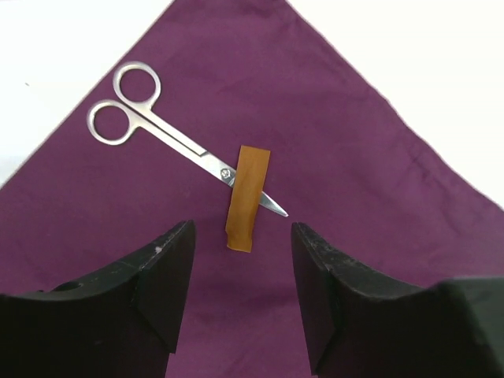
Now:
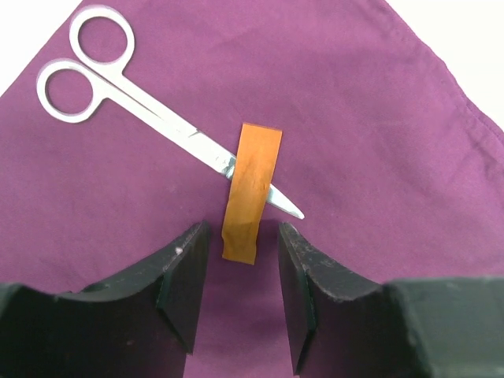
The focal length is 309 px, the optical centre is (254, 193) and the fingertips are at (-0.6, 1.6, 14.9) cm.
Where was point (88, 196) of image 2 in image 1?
[122, 200]
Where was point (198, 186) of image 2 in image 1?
[207, 192]
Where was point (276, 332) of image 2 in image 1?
[270, 306]
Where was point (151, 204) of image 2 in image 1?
[171, 206]
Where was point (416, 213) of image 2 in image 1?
[372, 212]
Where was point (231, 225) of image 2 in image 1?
[233, 222]
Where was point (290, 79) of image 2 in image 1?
[276, 113]
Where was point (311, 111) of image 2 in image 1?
[291, 136]
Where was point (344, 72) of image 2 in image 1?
[315, 108]
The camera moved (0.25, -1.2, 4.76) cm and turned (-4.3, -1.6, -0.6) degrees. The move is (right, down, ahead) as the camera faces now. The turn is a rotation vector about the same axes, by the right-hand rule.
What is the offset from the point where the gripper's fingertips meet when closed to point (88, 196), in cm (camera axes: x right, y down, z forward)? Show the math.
Match in image 1: (122, 200)
Lens distortion: small
With the camera's turn undone = (122, 200) rotated by (4.3, 1.6, 0.6) degrees = (132, 176)
Parallax in x = 132 - 88 = 44 px
Pixels from centre = 132 - 254 = -122 px
Depth = (focal length × move right - pixels from centre × move ahead) / parallax = (309 × 0.25 - (-122) × 4.76) / 44 = (77.25 - (-580.72)) / 44 = 657.97 / 44 = 15.0 cm
Right of the camera = (x - centre x) × depth / focal length = (88 - 254) × 15.0 / 309 = -8.1 cm
Down from the camera = (y - centre y) × depth / focal length = (196 - 193) × 15.0 / 309 = 0.1 cm
From the fingertips = (right, down, depth) - fingertips = (-8.1, 0.1, 15.0) - (-0.6, 1.6, 14.9) = (-7.5, -1.5, 0.1) cm
Between the fingers? no
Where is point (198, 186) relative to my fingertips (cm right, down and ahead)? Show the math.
Match in image 1: (207, 192)
Lens distortion: small
With the camera's turn undone = (207, 192) rotated by (4.3, 1.6, 0.6) degrees = (216, 168)
Parallax in x = 216 - 198 = 18 px
Pixels from centre = 216 - 254 = -38 px
Depth = (focal length × move right - pixels from centre × move ahead) / parallax = (309 × 0.25 - (-38) × 4.76) / 18 = (77.25 - (-180.88)) / 18 = 258.13 / 18 = 14.3 cm
Right of the camera = (x - centre x) × depth / focal length = (198 - 254) × 14.3 / 309 = -2.6 cm
Down from the camera = (y - centre y) × depth / focal length = (186 - 193) × 14.3 / 309 = -0.3 cm
From the fingertips = (right, down, depth) - fingertips = (-2.6, -0.3, 14.3) - (-0.6, 1.6, 14.9) = (-2.0, -1.9, -0.6) cm
Between the fingers? maybe
